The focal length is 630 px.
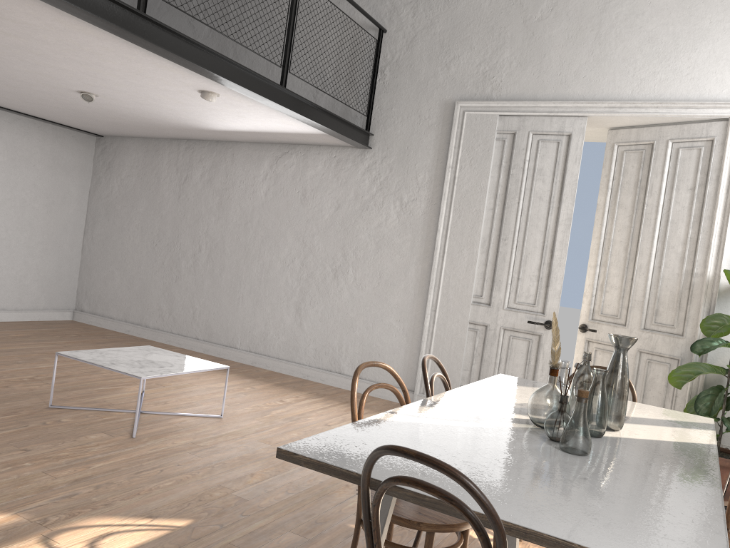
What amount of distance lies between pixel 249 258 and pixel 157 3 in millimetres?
3574

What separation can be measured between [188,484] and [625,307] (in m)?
3.93

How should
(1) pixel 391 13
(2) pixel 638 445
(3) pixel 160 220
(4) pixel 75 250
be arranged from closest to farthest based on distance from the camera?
1. (2) pixel 638 445
2. (1) pixel 391 13
3. (3) pixel 160 220
4. (4) pixel 75 250

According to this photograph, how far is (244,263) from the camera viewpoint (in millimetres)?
7116

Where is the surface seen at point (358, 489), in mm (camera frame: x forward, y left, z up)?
(2401, 23, -795)

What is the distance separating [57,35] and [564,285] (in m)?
44.7

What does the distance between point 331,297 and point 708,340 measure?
11.4ft

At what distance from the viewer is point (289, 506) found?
3.29 m

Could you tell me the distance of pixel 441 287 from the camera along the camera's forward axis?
6.00 m

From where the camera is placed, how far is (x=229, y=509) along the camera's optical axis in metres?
3.15

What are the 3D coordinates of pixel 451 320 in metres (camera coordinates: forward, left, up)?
(5.94, -0.81, -0.39)

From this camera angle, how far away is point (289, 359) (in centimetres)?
678

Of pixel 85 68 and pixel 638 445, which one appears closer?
pixel 638 445

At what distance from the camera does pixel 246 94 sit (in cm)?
481

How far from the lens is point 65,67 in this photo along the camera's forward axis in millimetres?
4817

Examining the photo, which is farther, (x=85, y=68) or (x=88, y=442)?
(x=85, y=68)

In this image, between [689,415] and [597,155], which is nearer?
[689,415]

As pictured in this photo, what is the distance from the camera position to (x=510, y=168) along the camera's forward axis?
5748mm

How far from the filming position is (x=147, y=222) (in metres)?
7.86

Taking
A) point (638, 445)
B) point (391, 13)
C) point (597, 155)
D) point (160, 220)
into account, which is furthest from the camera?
point (597, 155)

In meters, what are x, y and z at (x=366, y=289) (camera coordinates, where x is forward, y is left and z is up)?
(6.38, -0.02, -0.10)

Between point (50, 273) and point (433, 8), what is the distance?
223 inches

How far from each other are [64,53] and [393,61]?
3121 mm
